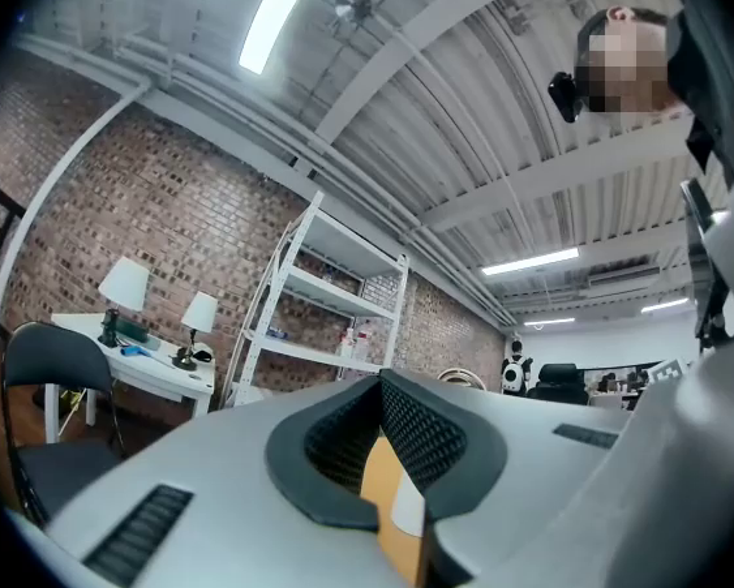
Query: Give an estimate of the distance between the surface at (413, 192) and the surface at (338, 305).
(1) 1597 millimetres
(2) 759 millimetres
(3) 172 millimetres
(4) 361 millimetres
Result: 1
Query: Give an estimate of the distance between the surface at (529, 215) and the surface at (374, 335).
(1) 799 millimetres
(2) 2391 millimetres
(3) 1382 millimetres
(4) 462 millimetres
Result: 2
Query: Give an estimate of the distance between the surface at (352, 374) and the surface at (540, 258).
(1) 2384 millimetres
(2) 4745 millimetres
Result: 1
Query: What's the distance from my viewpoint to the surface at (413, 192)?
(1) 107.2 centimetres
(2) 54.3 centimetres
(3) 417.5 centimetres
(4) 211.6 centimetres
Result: 4
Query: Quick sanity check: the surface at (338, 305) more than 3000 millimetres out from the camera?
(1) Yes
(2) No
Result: 2
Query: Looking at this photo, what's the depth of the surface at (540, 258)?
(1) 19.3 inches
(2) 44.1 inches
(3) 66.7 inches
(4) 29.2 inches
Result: 3
